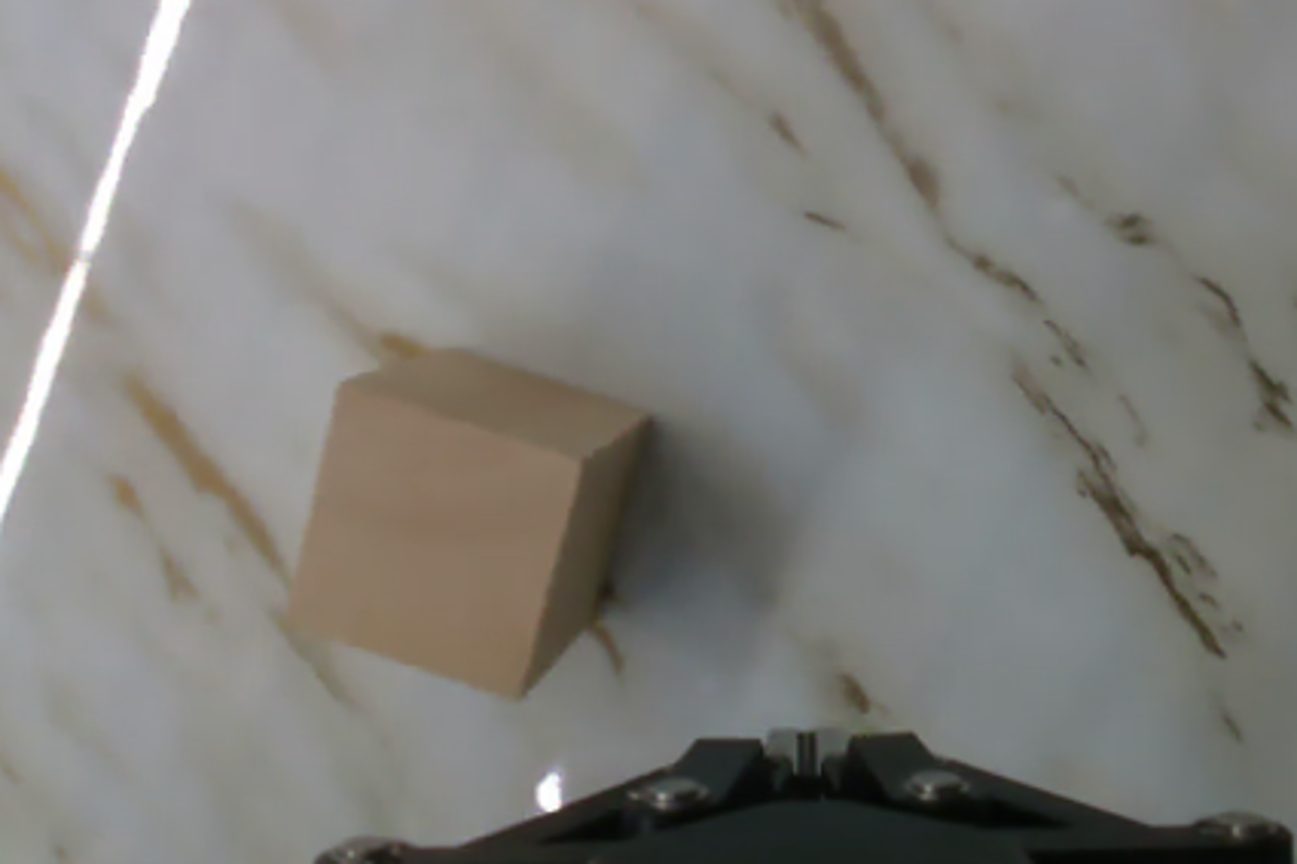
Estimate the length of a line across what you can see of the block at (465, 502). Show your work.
True span ≈ 7.3 cm
Endpoints: (418, 668), (504, 368)
Apparent span = √((504 − 418)² + (668 − 368)²) = 312 px
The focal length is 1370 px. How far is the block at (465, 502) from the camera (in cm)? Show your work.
Distance = focal length × true span ÷ apparent span = 1370 × 7.3 ÷ 312 = 32.1 cm
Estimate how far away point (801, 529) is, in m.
0.345
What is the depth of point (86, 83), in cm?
35.0
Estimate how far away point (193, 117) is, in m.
0.348
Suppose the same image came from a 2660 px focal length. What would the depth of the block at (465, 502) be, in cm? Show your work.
Distance = focal length × true span ÷ apparent span = 2660 × 7.3 ÷ 312 = 62.2 cm
